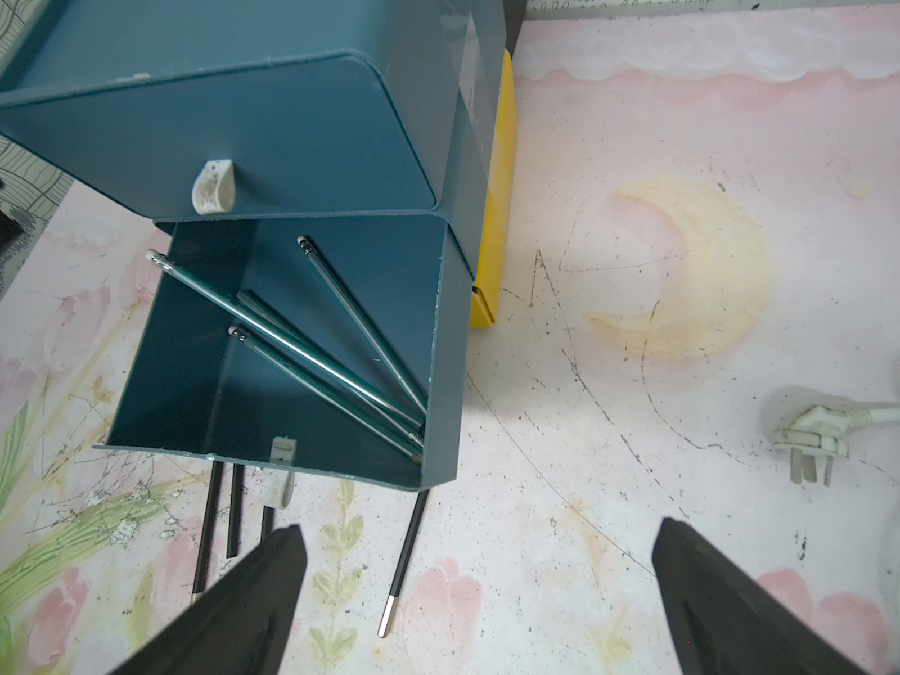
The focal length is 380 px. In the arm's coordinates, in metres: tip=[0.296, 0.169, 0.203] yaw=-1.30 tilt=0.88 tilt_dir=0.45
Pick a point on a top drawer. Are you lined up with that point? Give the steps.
Top drawer: at (137, 90)
Where the gripper would land if it went straight down: (532, 518)
Offset right in the picture ≈ -0.116 m
Offset up in the picture ≈ 0.134 m
Picture right, in the arm's axes = (cos(yaw), sin(yaw)) = (cos(-1.30), sin(-1.30)) = (0.267, -0.964)
Picture up, in the arm's axes = (-sin(yaw), cos(yaw)) = (0.964, 0.267)
Move = offset right * picture right + offset up * picture up = -0.116 * (0.267, -0.964) + 0.134 * (0.964, 0.267) = (0.098, 0.148) m
Goal = tip + move = (0.296, 0.169) + (0.098, 0.148) = (0.394, 0.317) m
Length of the move = sqrt(0.098^2 + 0.148^2) = 0.178 m
Lined up (within 0.02 m)? 0.178 >= 0.02, so no
